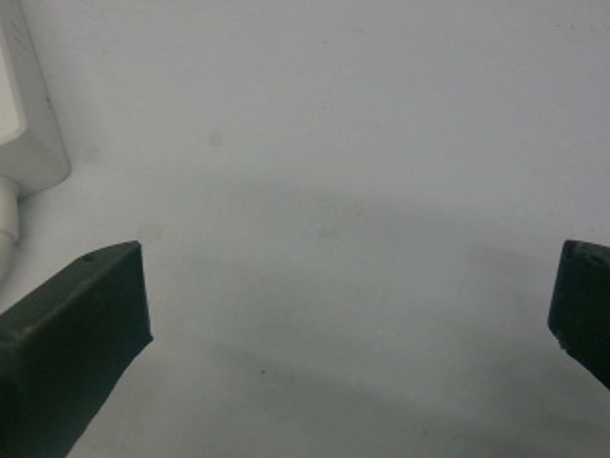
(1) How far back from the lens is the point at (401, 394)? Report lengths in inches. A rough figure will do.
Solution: About 4 inches.
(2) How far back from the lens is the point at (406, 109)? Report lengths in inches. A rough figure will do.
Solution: About 6 inches.
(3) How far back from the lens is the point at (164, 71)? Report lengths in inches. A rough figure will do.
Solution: About 7 inches.
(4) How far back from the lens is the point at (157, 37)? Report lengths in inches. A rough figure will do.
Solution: About 7 inches.
